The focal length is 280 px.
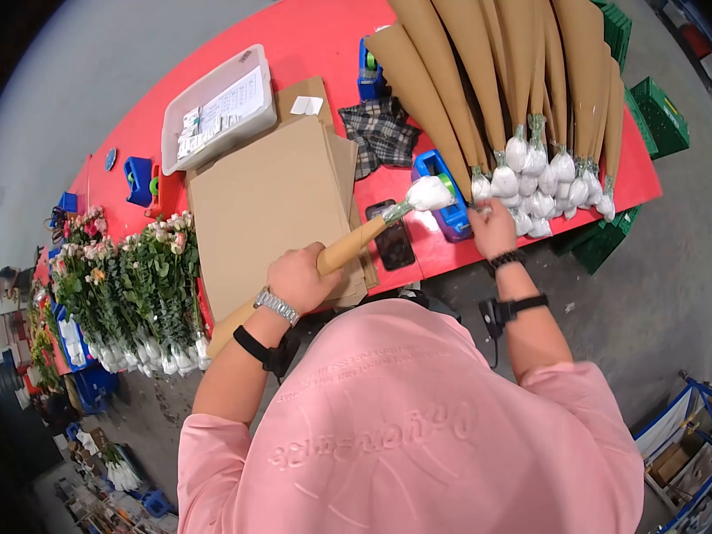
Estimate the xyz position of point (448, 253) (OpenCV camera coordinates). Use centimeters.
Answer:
(22.3, -3.4, 64.0)

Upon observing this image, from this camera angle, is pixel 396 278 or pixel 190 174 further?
pixel 190 174

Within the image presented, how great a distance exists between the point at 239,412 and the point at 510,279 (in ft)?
1.47

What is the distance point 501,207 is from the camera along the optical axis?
1.366 ft

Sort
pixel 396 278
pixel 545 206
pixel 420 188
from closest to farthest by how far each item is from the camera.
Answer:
pixel 420 188 < pixel 545 206 < pixel 396 278

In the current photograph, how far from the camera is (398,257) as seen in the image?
0.65 meters

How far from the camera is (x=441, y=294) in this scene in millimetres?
1396

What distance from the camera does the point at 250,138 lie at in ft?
2.25

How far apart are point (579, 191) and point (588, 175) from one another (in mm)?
79

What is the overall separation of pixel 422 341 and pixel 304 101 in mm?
693

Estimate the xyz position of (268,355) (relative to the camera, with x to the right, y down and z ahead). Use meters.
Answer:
(-0.124, 0.122, 0.360)

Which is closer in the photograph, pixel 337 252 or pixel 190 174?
pixel 337 252

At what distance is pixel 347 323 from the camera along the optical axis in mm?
404

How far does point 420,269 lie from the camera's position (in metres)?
0.65

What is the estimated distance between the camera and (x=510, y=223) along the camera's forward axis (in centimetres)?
40.6

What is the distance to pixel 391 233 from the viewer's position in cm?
65.3

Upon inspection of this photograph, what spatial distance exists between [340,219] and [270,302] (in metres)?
0.27

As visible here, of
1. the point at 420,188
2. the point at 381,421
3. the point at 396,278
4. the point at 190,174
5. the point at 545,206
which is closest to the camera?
the point at 381,421

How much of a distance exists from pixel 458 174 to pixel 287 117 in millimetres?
494

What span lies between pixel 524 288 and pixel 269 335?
38.8cm

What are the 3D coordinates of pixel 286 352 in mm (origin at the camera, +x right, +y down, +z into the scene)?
(-113, 136, 416)

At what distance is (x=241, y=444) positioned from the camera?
264 millimetres
